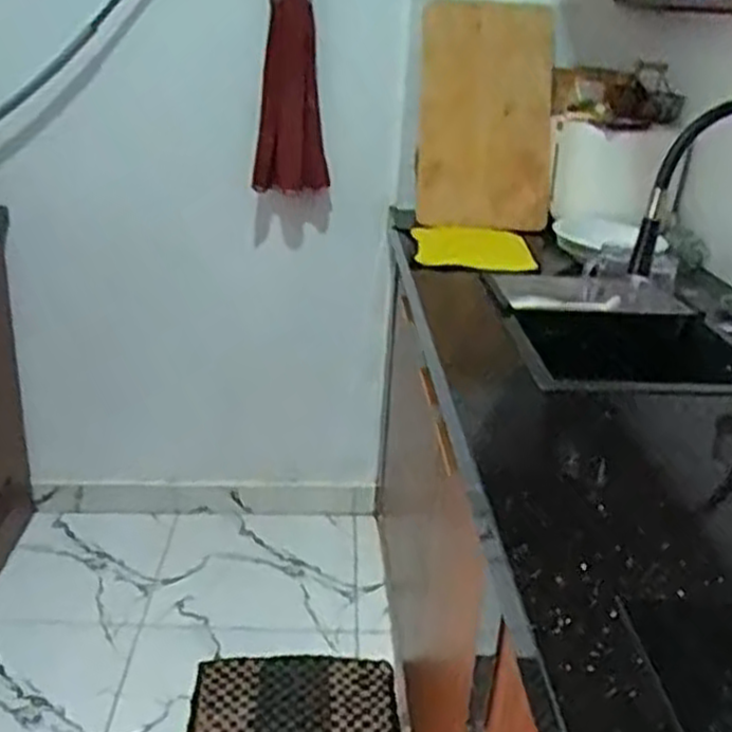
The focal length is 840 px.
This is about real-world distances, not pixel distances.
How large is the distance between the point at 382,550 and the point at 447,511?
363 millimetres

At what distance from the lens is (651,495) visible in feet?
4.746

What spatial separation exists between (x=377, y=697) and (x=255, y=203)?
1072 millimetres

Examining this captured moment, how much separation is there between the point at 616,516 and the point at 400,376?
0.816m

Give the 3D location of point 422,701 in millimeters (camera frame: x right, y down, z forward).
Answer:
(116, 690, 1712)

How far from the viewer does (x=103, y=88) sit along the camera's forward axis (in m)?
1.787

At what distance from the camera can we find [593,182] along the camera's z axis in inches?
65.97

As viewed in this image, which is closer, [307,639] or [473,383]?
[473,383]

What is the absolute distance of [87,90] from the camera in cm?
172.1

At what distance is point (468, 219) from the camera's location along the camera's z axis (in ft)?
5.663

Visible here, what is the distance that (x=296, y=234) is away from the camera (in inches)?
77.16

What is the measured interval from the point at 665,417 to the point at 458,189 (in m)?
0.641

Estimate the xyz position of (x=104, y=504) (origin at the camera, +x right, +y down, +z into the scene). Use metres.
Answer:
(-0.696, 0.368, 2.247)

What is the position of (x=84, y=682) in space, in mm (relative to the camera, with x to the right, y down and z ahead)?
(-578, 651, 1725)

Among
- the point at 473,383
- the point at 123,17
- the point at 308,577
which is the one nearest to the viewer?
the point at 473,383

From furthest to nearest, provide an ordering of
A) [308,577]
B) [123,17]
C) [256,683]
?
[308,577] > [256,683] > [123,17]

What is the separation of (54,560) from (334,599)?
2.314 ft

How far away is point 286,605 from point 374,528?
0.405m

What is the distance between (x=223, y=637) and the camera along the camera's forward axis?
6.162ft

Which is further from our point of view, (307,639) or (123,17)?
(307,639)

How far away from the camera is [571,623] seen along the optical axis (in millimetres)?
708

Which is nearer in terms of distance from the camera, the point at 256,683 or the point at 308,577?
the point at 256,683

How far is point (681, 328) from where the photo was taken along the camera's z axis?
1390 millimetres
